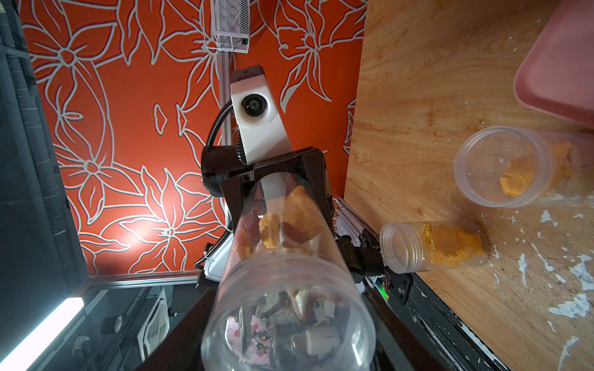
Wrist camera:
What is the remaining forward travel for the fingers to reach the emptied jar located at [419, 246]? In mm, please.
144 mm.

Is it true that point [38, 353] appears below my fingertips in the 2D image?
Yes.

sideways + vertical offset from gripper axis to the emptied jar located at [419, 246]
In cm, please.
Right: 16.5 cm and down: 10.3 cm.

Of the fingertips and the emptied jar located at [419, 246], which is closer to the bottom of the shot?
The fingertips.

